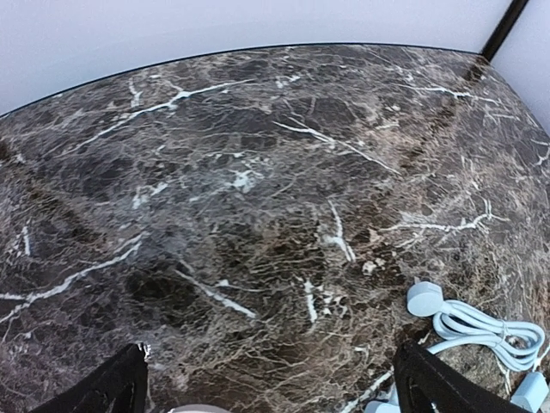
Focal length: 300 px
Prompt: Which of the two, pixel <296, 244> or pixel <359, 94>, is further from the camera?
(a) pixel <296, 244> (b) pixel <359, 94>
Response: b

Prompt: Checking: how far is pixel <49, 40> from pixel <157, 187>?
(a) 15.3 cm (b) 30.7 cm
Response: b

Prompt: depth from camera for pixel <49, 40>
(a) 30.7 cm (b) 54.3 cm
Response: a

